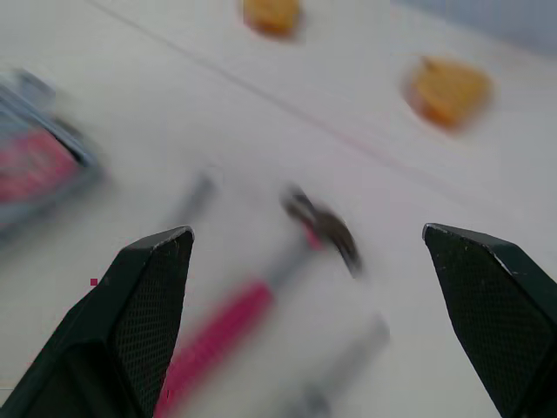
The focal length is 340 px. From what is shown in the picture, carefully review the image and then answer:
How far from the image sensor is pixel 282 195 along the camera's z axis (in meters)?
0.260

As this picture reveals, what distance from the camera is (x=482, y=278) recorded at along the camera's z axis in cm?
7.4

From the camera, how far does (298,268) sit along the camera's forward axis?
0.223m

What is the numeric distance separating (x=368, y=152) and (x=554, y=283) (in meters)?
0.257

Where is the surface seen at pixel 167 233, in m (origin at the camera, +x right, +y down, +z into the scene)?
(-0.030, 0.007, 0.094)

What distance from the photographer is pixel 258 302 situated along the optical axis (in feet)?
0.670

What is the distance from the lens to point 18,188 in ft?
0.728

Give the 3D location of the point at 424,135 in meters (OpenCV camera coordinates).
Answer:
(0.146, -0.073, 0.338)

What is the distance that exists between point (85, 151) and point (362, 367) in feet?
0.780

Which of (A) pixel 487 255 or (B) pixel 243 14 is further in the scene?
(B) pixel 243 14

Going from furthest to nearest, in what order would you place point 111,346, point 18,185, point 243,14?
point 243,14, point 18,185, point 111,346

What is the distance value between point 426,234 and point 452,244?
0.017 meters

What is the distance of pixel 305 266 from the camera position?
0.225m

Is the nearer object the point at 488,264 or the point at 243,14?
the point at 488,264

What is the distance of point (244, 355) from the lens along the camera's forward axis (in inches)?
7.35

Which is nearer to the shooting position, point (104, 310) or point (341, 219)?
point (104, 310)

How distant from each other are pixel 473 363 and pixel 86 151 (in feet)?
0.871

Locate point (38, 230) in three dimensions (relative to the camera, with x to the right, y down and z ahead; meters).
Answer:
(-0.156, 0.014, 0.221)

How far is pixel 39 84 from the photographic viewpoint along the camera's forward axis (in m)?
0.273

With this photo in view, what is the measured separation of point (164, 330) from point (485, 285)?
7.2 centimetres

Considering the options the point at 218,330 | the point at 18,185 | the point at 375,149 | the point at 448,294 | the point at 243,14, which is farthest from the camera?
the point at 243,14

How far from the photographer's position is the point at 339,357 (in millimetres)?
192

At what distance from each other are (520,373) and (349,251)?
0.170 m
